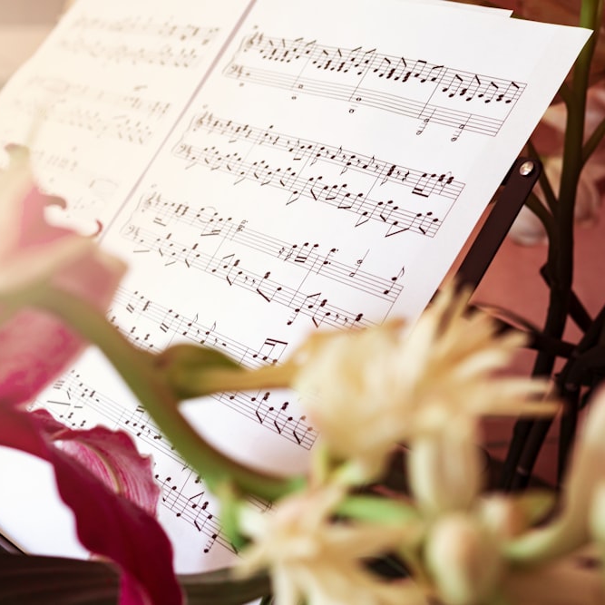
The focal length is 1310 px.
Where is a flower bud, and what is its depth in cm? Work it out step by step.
Position in the image: (445, 470)
Edge pixels: (434, 515), (456, 423)
Size in pixels = sqrt((456 - 434)^2 + (515 - 423)^2) = 95 px
Physical size ≈ 2.1 cm
Distance from the camera = focal length * physical size / size in pixels = 1310 * 2.1 / 95 = 29.0 cm
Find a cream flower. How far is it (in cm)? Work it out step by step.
Position in the image: (408, 381)
Edge pixels: (305, 404), (521, 343)
Size in pixels = sqrt((521 - 305)^2 + (404 - 343)^2) = 224 px
Physical size ≈ 4.9 cm
Distance from the camera = focal length * physical size / size in pixels = 1310 * 4.9 / 224 = 28.7 cm
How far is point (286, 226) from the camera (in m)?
0.564
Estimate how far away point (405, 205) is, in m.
0.527
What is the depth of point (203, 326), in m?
0.563
